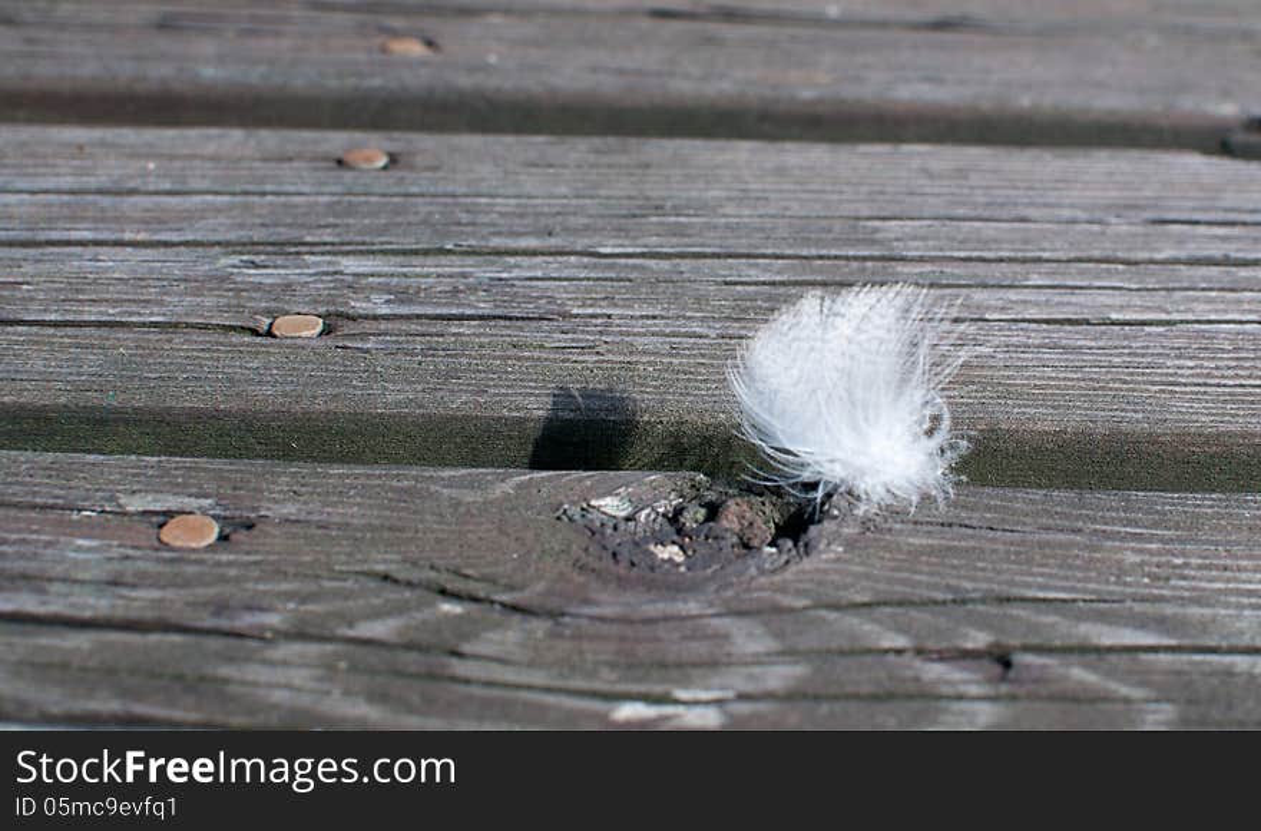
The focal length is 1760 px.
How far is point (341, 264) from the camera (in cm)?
28.7
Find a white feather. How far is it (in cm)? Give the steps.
Location: (851, 397)
Opposite edges: (777, 314), (943, 497)
Size in the image = sqrt((943 - 777)^2 + (497 - 314)^2) = 247 px
True size: about 3.4 cm
Distance = focal length * true size / size in the image = 1760 * 3.4 / 247 = 24.2 cm
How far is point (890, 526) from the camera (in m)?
0.227
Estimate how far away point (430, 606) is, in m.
0.214
